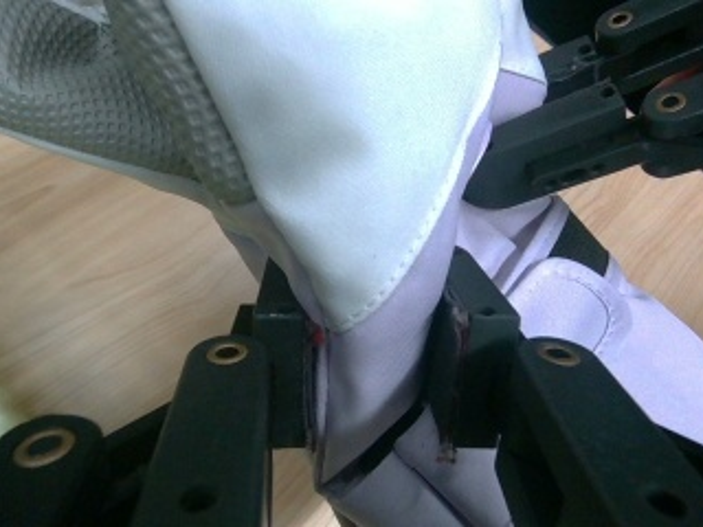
The depth at pixel column 266, row 304 is 3.2 in.
The depth at pixel column 359, row 293 is 2.9 in.
The depth of pixel column 570, row 95 exceeds that of pixel column 313, row 326 by 1.2 in.
